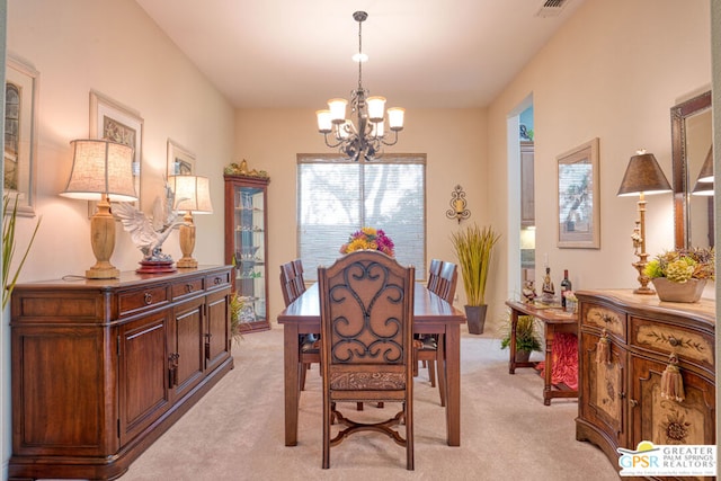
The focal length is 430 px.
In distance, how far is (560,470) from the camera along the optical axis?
2.14 meters

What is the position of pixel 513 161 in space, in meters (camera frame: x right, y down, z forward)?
(1.81, -0.94, 5.10)

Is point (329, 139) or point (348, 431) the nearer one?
point (348, 431)

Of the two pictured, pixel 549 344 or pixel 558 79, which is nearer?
pixel 549 344

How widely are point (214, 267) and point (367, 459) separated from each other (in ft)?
6.48

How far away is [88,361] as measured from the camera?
6.70 feet

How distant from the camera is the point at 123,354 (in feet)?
7.08

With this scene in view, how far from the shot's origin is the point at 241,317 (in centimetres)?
533

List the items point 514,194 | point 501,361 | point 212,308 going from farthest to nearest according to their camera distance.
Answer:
1. point 514,194
2. point 501,361
3. point 212,308

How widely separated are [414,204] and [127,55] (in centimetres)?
377

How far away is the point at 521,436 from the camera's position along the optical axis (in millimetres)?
2514

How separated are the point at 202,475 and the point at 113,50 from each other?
2768 mm

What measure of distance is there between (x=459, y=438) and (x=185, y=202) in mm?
2648

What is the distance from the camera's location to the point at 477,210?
587cm

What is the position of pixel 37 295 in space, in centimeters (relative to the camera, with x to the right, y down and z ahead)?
(-152, 26, 202)

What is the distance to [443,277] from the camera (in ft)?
10.9

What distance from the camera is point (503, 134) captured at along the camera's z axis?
17.2ft

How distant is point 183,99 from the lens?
4.14 meters

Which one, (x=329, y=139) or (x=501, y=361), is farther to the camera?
(x=329, y=139)

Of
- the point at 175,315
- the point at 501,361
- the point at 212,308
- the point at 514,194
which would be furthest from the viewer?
the point at 514,194

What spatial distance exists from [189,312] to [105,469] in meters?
1.10

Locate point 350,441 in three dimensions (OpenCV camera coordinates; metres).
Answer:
(-0.05, 1.15, 2.46)

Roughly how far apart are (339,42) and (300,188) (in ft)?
7.76
